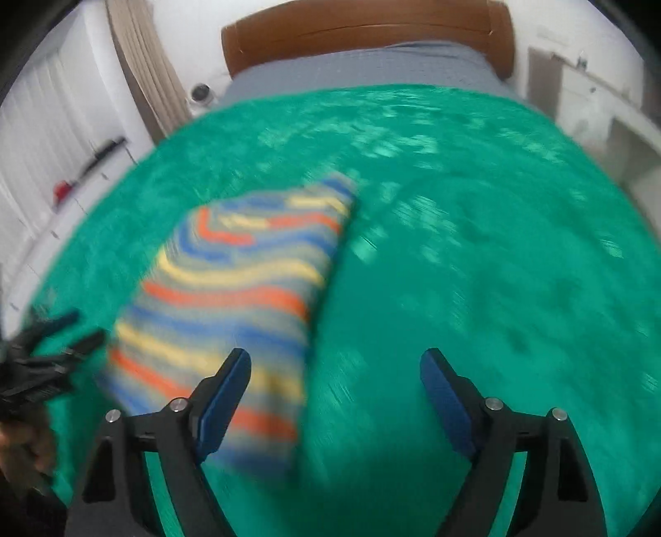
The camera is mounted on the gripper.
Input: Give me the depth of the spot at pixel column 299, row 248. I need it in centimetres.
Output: 19.1
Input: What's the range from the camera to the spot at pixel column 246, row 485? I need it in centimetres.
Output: 11.0
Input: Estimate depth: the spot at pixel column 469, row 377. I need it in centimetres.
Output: 13.7
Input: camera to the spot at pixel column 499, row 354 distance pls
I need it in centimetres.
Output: 14.1
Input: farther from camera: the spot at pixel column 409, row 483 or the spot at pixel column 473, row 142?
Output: spot at pixel column 473, row 142
